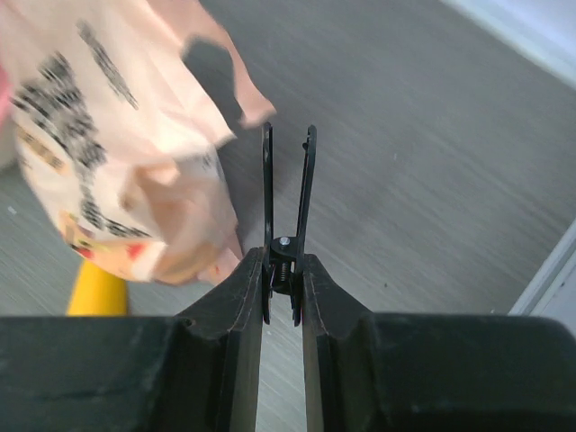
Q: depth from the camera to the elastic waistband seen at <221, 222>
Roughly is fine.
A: No elastic waistband in view, so I can't say.
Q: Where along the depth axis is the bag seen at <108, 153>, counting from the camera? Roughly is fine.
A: 8 inches
